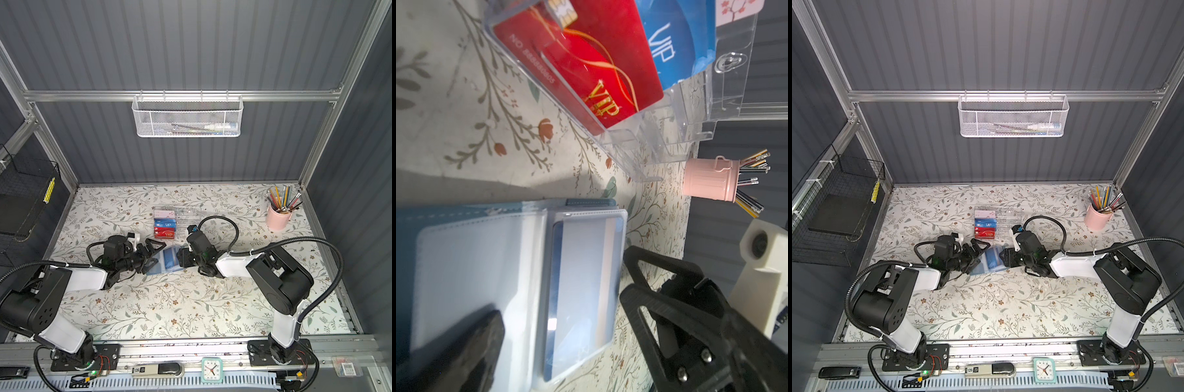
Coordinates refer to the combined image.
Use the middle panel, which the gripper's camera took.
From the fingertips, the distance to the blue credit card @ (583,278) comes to 4.2 centimeters.
